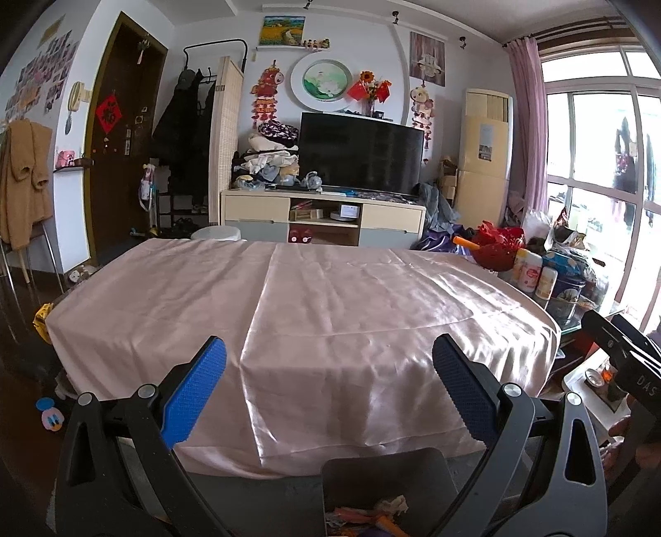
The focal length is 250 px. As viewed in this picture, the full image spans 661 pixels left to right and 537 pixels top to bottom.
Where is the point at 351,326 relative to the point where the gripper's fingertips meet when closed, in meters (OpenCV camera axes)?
(0.030, 0.054, 0.241)

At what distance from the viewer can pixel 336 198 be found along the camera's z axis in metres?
1.749

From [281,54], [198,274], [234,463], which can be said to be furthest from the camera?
[281,54]

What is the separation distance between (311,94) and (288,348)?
226.8 centimetres

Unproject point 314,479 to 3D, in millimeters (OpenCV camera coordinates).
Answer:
(-32, 400, 353)

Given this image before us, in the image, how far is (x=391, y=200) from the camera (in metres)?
1.808

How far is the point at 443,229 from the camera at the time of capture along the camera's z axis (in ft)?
6.089

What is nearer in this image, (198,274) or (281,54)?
(198,274)

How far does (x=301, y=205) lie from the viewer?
1801 millimetres

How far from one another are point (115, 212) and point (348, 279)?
231.3cm

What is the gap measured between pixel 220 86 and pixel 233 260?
1470mm

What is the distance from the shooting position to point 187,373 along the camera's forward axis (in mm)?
74

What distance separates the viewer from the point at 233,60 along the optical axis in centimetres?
163.5

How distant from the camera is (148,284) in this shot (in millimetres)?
408

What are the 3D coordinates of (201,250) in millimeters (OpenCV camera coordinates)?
(-348, -41, 621)

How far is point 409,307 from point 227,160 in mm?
1789

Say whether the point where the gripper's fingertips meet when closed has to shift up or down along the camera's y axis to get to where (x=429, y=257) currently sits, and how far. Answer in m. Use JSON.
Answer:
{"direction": "up", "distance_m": 0.063}

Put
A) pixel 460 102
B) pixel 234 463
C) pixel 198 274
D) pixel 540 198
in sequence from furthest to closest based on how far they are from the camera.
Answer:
1. pixel 460 102
2. pixel 540 198
3. pixel 198 274
4. pixel 234 463

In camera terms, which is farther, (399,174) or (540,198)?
(399,174)

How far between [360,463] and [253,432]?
162 mm

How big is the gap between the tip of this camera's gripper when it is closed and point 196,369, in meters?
0.072

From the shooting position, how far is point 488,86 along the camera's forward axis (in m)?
1.851

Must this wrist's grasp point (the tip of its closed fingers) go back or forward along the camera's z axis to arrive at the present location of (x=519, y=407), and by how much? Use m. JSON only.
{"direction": "back", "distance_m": 0.078}

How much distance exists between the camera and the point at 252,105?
6.083 ft

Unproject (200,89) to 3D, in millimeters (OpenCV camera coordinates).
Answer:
(-1201, -1614, 1683)

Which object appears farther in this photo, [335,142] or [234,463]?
[335,142]

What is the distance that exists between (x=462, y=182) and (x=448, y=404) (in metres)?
2.081
